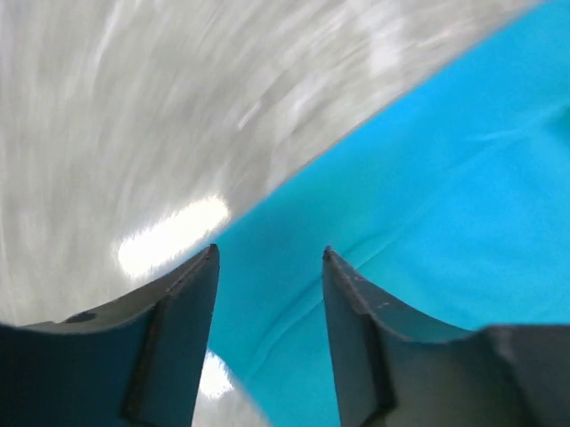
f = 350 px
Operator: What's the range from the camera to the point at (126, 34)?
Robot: Somewhere near 27.9 cm.
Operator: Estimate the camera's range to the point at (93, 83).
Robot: Maybe 27.4 cm.
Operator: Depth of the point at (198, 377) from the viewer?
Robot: I'd estimate 12.2 cm.
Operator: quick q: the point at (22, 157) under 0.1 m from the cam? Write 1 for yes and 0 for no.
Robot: 0
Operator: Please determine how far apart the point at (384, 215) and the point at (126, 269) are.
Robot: About 21.2 cm apart.
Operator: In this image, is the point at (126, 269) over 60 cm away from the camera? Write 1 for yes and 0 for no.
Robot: 0
